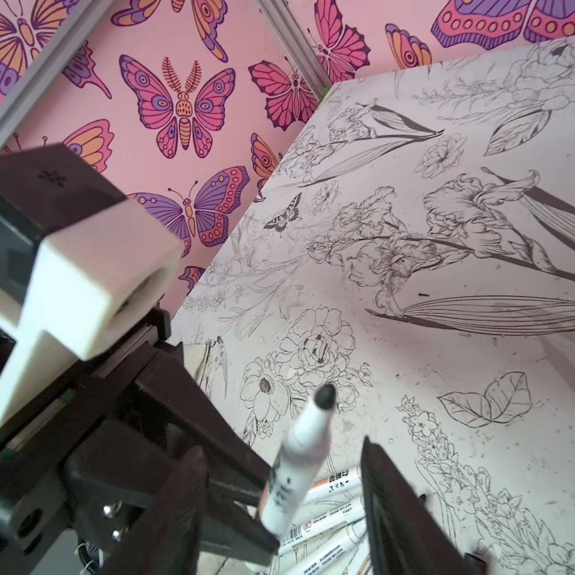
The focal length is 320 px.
How far would the fingers have to move in a straight line to touch the white pen at <285, 506>? (Unit: mm) Return JSON.
Answer: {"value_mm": 24}
Am I supposed to move up or down in my camera frame to point at the black cap at <324, 398>? Return JSON.
Answer: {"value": "up"}
Could you work out how far sideways the hand has to go to line up with the black cap at <324, 398>? (Unit: mm) Return JSON. Positive means right.
Answer: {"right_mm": 11}
How far back from the lens is the black cap at <324, 398>? (Unit: mm) Return JSON.
Answer: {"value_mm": 87}
